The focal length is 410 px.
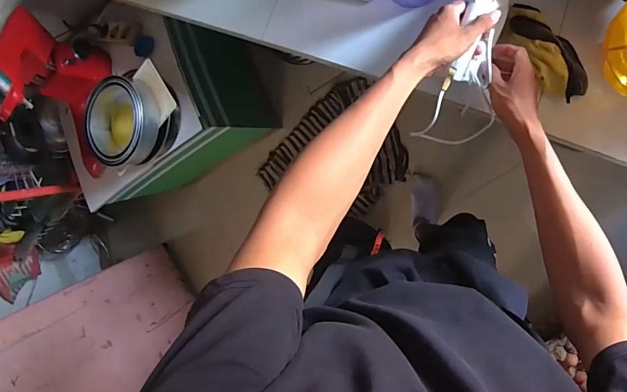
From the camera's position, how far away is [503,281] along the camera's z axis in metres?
0.539

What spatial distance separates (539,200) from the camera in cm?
43.1

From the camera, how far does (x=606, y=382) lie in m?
0.248

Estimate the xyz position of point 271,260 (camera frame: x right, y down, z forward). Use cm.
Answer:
(-3.4, 5.0, 31.7)

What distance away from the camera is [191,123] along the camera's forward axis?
914 mm

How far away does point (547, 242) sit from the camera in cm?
41.3

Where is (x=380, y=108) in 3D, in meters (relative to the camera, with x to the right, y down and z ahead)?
(0.070, -0.092, 0.419)

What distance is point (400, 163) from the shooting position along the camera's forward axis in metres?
1.370

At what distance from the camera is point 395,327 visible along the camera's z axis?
384 millimetres

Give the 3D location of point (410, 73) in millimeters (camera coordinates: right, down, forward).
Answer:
(106, -138, 437)

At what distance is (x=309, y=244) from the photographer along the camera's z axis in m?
0.360

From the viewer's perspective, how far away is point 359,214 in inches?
56.03

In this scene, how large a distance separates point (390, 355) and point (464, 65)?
0.393 metres

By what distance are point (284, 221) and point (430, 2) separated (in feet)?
1.587
